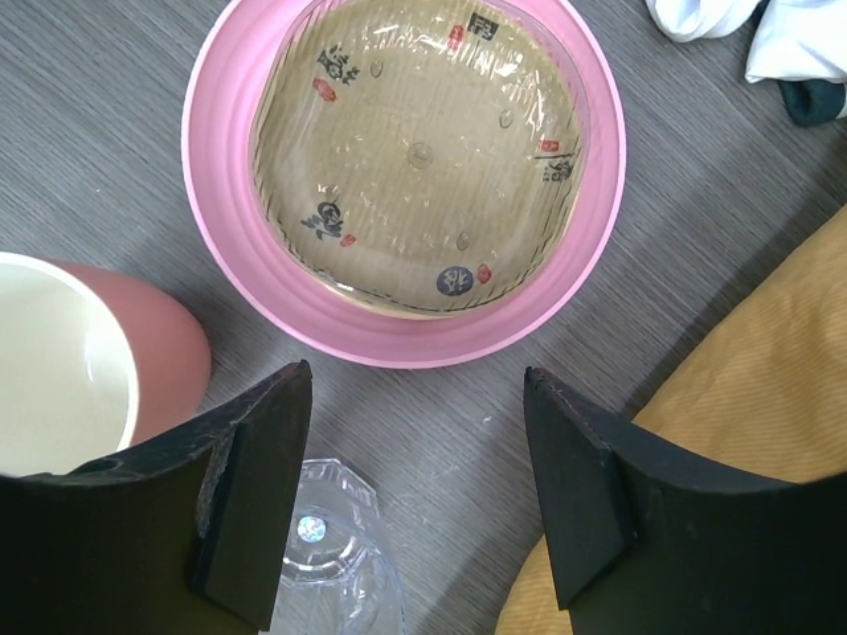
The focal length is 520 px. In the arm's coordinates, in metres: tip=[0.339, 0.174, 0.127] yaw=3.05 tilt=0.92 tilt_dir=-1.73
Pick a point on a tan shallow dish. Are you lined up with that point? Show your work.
Tan shallow dish: pixel (418, 146)
Where the gripper would land if lowered vertically: (402, 364)
Error right in the picture ≈ 0.007 m
Error up in the picture ≈ 0.103 m
Picture right, in the arm's axes = (cos(yaw), sin(yaw)) = (cos(3.05), sin(3.05)) = (-0.996, 0.091)
Picture up, in the arm's axes = (-sin(yaw), cos(yaw)) = (-0.091, -0.996)
Move = error right × picture right + error up × picture up = 0.007 × (-0.996, 0.091) + 0.103 × (-0.091, -0.996) = (-0.016, -0.102) m
Target = tip + move = (0.339, 0.174) + (-0.016, -0.102) = (0.323, 0.072) m
Distance to move = √((-0.016)² + (-0.102)²) = 0.103 m
Lined up (within 0.02 m)? 0.103 ≥ 0.02, so no
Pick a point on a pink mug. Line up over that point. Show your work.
Pink mug: pixel (107, 360)
Where the gripper would land if lowered vertically: (402, 364)
Error right in the picture ≈ -0.138 m
Error up in the picture ≈ -0.001 m
Picture right, in the arm's axes = (cos(yaw), sin(yaw)) = (cos(3.05), sin(3.05)) = (-0.996, 0.091)
Picture up, in the arm's axes = (-sin(yaw), cos(yaw)) = (-0.091, -0.996)
Move = error right × picture right + error up × picture up = -0.138 × (-0.996, 0.091) + (-0.001) × (-0.091, -0.996) = (0.138, -0.012) m
Target = tip + move = (0.339, 0.174) + (0.138, -0.012) = (0.477, 0.162) m
Distance to move = √(0.138² + (-0.012)²) = 0.139 m
Lined up before moving (within 0.02 m)? 0.139 ≥ 0.02, so no
